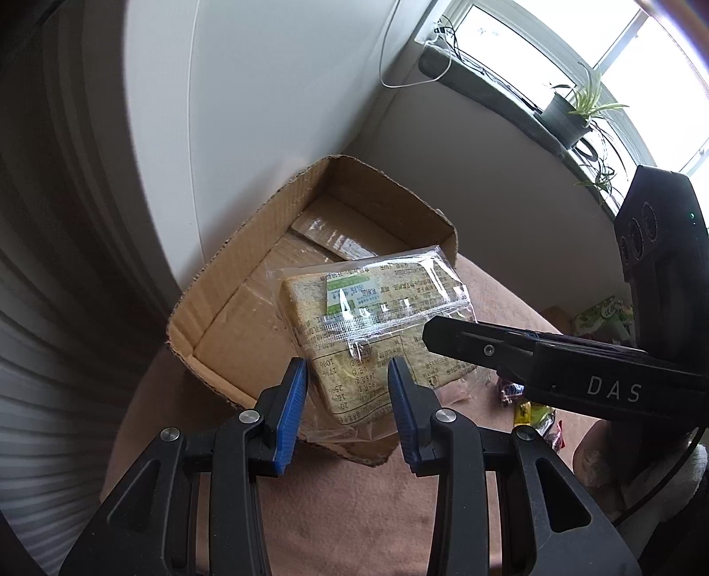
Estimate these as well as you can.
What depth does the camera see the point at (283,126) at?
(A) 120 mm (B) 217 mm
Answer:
B
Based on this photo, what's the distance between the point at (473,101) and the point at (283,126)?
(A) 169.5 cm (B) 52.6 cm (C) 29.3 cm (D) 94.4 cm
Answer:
B
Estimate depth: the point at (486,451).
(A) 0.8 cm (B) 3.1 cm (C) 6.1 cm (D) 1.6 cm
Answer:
C
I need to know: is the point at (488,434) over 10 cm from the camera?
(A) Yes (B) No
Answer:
B
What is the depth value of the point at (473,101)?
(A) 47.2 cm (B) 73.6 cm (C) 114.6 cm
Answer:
A
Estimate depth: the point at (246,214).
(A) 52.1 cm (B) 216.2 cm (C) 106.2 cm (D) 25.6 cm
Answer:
D
